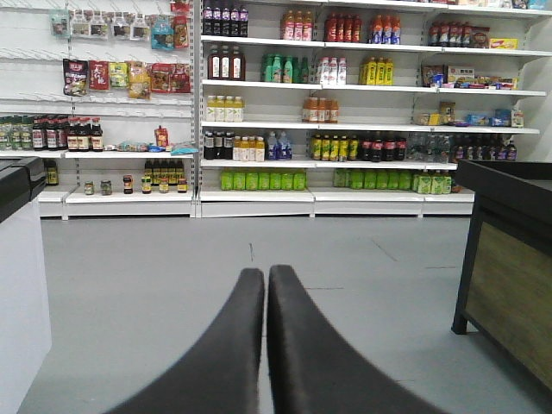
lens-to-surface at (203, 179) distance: 3.45 m.
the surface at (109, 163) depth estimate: 3.30 m.
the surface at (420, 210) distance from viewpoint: 3.38 m.
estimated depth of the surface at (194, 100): 3.27 m.
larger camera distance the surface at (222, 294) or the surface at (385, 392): The surface at (222, 294).
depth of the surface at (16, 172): 0.86 m.
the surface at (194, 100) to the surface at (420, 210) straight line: 1.96 m.
